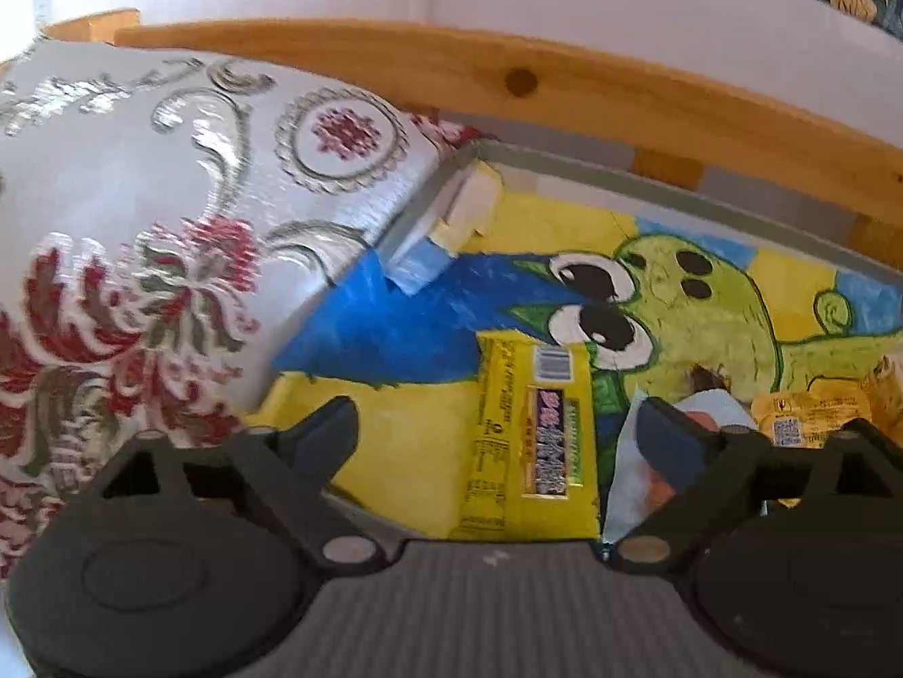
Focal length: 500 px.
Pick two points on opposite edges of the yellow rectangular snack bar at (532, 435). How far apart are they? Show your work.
True size ≈ 4.8 cm
Endpoints: (474, 435), (594, 437)
Apparent size = √((594 − 474)² + (437 − 435)²) = 120 px
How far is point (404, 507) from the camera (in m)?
0.17
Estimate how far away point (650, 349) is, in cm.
24.8
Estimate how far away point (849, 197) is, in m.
0.29
